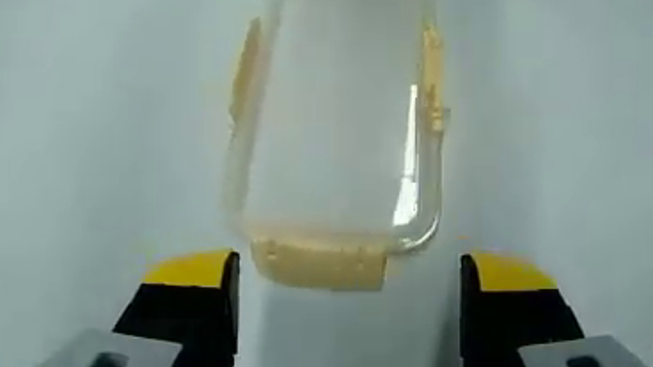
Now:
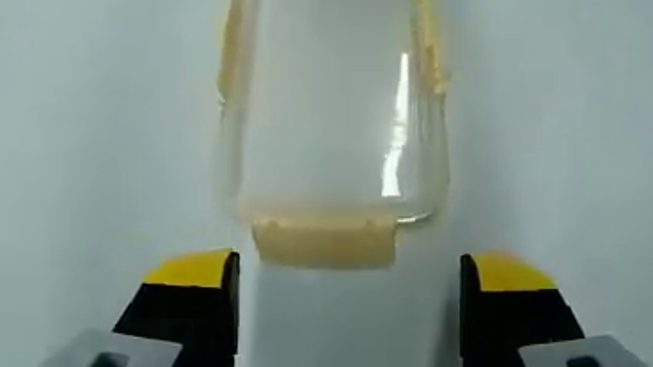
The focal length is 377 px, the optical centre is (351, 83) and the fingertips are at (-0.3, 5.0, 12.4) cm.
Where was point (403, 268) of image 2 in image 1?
[397, 287]
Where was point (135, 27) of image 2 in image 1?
[157, 47]
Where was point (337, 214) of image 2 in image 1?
[335, 238]
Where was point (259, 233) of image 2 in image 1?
[259, 251]
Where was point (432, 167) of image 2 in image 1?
[426, 200]
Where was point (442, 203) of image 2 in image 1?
[436, 232]
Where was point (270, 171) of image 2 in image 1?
[276, 194]
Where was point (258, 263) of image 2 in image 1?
[258, 278]
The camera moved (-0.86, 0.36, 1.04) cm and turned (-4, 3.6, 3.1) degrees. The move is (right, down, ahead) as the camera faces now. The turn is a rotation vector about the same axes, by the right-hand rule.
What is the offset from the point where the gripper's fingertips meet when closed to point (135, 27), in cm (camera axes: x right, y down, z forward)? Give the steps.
Match in image 1: (157, 47)
Lens distortion: too large to triangulate
Depth by eye: about 22.6 cm
Right of the camera: about -14.8 cm
Down from the camera: about -3.8 cm
Offset = (right, down, depth) - fingertips = (-14.8, -3.8, 22.6) - (-0.3, 5.0, 12.4) = (-14.5, -8.8, 10.2) cm
Between the fingers? no
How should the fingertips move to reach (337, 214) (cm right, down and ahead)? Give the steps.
Match in image 1: (335, 238)
Lens distortion: small
With the camera's turn undone = (335, 238) rotated by (4, -3.6, -3.1) degrees = (319, 210)
Shift in x = 319 - 337 = -18 px
Pixels from centre = 319 - 351 = -32 px
Depth = (focal length * move right - pixels from centre * move ahead) / shift = (377 * (-0.86) - (-32) * 1.04) / (-18) = (-324.22 - (-33.28)) / (-18) = -290.94 / (-18) = 16.2 cm
Right of the camera: about -0.6 cm
Down from the camera: about 5.9 cm
Offset = (right, down, depth) - fingertips = (-0.6, 5.9, 16.2) - (-0.3, 5.0, 12.4) = (-0.3, 0.9, 3.8) cm
Between the fingers? no
